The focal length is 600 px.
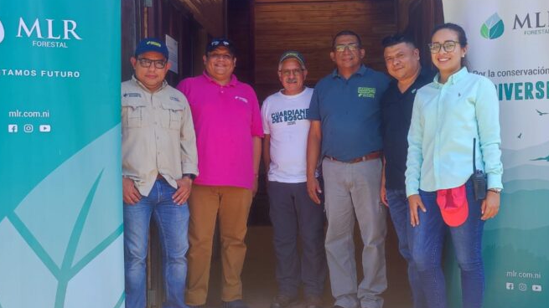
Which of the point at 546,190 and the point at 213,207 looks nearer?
the point at 546,190

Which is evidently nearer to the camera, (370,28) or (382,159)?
(382,159)

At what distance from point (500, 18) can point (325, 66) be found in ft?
16.1

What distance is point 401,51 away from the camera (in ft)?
10.7

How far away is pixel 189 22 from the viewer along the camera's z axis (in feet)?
16.6

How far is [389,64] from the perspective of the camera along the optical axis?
3.32 meters

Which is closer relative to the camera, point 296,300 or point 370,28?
point 296,300

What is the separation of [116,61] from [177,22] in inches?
59.7

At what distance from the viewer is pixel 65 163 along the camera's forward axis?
3.10m

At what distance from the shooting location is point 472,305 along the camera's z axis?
291cm

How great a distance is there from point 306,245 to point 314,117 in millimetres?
884

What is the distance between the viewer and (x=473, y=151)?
2834 millimetres

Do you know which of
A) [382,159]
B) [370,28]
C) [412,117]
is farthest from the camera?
[370,28]

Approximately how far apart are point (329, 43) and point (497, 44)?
493cm

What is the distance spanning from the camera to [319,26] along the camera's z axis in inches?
318

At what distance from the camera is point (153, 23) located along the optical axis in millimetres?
4005

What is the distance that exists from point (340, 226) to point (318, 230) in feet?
1.07

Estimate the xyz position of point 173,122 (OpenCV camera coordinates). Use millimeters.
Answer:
(-568, -177, 3406)

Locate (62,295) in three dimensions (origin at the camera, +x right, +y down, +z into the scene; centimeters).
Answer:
(-107, 72, 308)

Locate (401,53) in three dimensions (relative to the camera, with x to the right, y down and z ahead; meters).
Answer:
(0.70, -0.56, 3.25)

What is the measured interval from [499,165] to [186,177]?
172 centimetres

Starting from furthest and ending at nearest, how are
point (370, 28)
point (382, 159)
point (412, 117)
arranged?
point (370, 28), point (382, 159), point (412, 117)

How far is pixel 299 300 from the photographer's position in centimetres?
425
